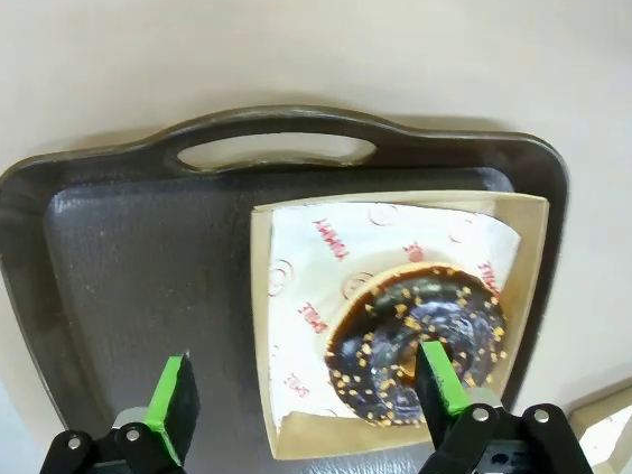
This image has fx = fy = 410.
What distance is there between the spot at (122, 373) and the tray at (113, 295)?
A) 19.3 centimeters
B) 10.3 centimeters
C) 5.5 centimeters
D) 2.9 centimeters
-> C) 5.5 centimeters
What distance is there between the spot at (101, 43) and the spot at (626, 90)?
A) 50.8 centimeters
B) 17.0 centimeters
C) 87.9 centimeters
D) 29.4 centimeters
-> D) 29.4 centimeters
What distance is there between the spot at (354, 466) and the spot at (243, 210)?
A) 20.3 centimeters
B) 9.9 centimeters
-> A) 20.3 centimeters
